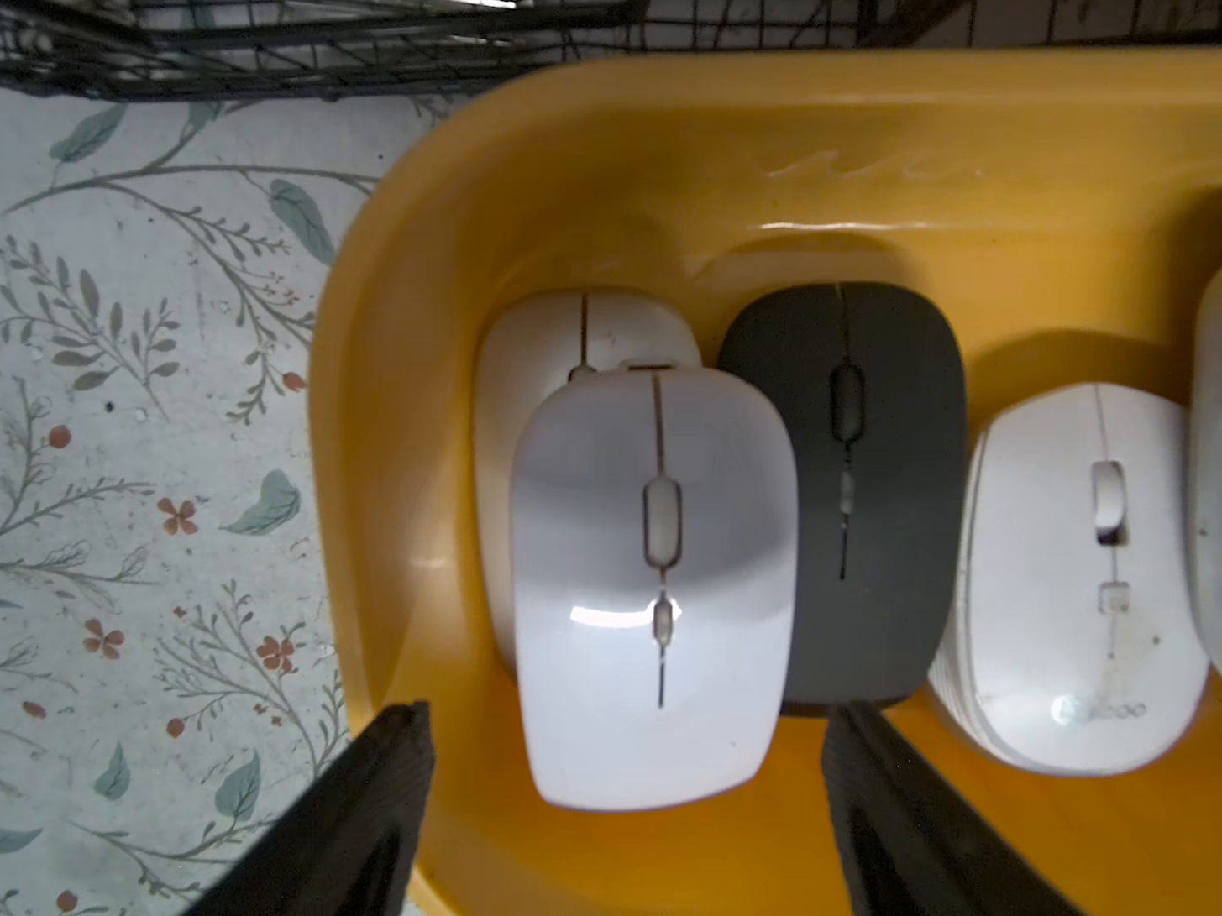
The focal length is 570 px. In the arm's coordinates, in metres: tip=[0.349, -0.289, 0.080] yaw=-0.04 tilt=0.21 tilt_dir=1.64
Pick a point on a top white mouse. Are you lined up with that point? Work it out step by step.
Top white mouse: pixel (652, 589)
Where the gripper would land: (620, 672)
Offset right in the picture: about 0.006 m
Offset up in the picture: about 0.016 m
Picture right, in the arm's axes = (cos(yaw), sin(yaw)) = (cos(-0.04), sin(-0.04)) = (0.999, -0.040)
Picture up, in the arm's axes = (-sin(yaw), cos(yaw)) = (0.040, 0.999)
Move = offset right * picture right + offset up * picture up = 0.006 * (0.999, -0.040) + 0.016 * (0.040, 0.999) = (0.007, 0.016) m
Target = tip + move = (0.349, -0.289) + (0.007, 0.016) = (0.356, -0.273) m
Distance to move = sqrt(0.007^2 + 0.016^2) = 0.017 m
Lined up (within 0.02 m)? 0.017 < 0.02, so yes
